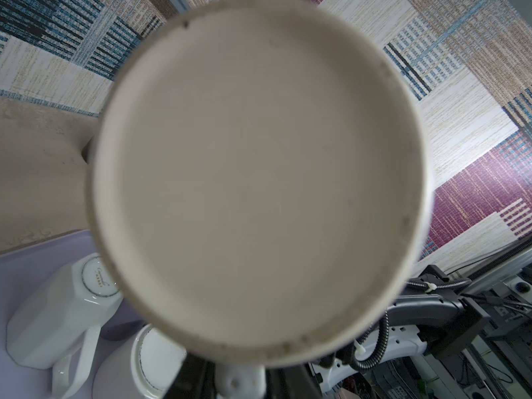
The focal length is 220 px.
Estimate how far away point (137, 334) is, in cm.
27.5
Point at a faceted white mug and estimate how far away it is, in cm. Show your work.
Position in the image: (52, 311)
Edges: (36, 289), (97, 344)
Span in the image = √((97 − 36)² + (344 − 289)²) = 82 px
Physical span ≈ 8.5 cm
Distance from the camera = focal length × physical span / span in the image = 220 × 8.5 / 82 = 22.8 cm
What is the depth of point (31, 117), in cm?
46.6
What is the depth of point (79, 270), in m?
0.24
